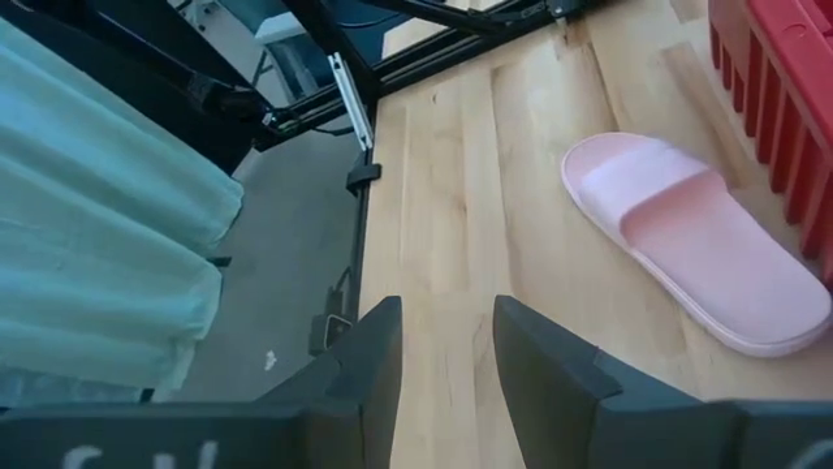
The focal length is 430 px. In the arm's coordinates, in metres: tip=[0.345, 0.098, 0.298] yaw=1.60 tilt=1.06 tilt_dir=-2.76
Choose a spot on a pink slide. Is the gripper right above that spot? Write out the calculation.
Pink slide: pixel (652, 196)
Spot straight below the gripper: (635, 452)
Offset right in the picture ≈ 0.070 m
Offset up in the picture ≈ 0.180 m
Picture right, in the arm's axes = (cos(yaw), sin(yaw)) = (cos(1.60), sin(1.60)) = (-0.029, 1.000)
Picture up, in the arm's axes = (-sin(yaw), cos(yaw)) = (-1.000, -0.029)
Move = offset right × picture right + offset up × picture up = 0.070 × (-0.029, 1.000) + 0.180 × (-1.000, -0.029) = (-0.182, 0.065) m
New position = tip + move = (0.345, 0.098) + (-0.182, 0.065) = (0.163, 0.163) m
Distance to move = √((-0.182)² + 0.065²) = 0.193 m
Lined up (within 0.02 m)? 0.193 ≥ 0.02, so no
